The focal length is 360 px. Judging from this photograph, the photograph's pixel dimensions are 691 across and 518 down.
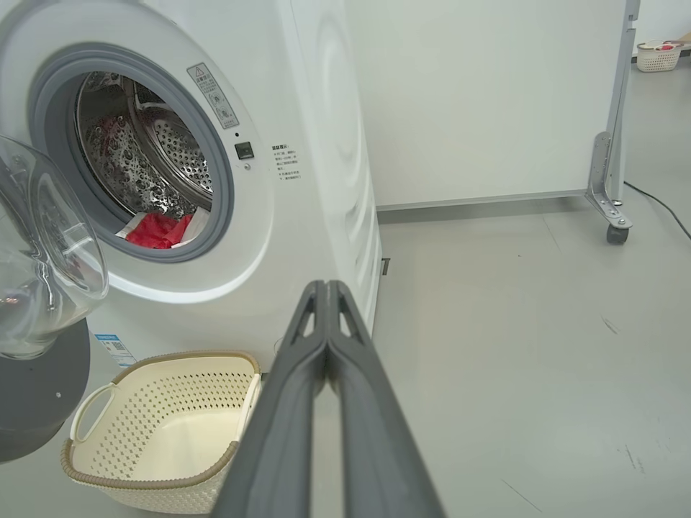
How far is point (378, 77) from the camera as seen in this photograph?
2.813 ft

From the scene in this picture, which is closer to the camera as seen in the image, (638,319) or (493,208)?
(638,319)

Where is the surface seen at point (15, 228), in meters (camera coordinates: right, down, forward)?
(-0.325, -0.030, 0.314)

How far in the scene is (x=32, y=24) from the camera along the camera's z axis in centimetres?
35.7

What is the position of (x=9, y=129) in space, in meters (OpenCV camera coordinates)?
(-0.473, -0.184, 0.443)

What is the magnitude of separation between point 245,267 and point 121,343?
0.377m

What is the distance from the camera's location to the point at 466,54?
0.806 m

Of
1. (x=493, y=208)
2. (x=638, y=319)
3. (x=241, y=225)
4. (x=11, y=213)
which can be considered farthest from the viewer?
(x=493, y=208)

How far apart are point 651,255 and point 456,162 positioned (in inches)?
18.71

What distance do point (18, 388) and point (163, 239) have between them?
0.310 meters

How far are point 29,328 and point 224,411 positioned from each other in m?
0.379

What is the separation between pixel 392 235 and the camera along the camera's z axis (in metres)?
1.070

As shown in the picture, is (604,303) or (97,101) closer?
(97,101)

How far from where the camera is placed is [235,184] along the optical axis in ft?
1.504

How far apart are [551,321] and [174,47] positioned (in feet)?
2.487

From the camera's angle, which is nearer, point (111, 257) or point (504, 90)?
point (111, 257)

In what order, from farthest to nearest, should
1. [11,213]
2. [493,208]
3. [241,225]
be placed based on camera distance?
1. [493,208]
2. [241,225]
3. [11,213]

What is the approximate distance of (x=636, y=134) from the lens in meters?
1.363

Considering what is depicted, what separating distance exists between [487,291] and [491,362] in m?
0.200

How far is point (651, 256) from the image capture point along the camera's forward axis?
2.692 feet

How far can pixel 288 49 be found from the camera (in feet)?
1.135

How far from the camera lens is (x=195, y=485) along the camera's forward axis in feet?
1.335

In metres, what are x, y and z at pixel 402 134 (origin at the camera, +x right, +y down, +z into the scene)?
(0.146, -0.325, 0.940)
